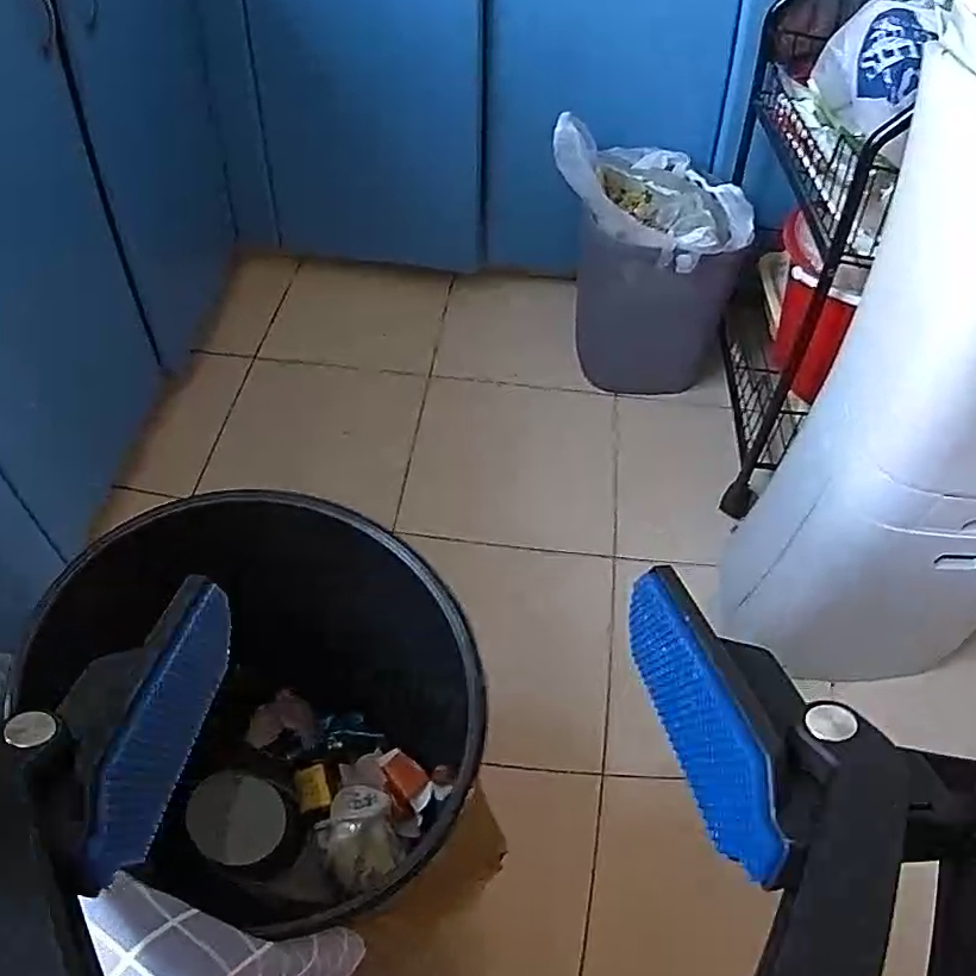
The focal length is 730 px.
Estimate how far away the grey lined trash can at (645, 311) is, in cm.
111.0
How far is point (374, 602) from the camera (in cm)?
38.6
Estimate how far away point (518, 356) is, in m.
1.205
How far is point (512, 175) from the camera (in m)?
1.157
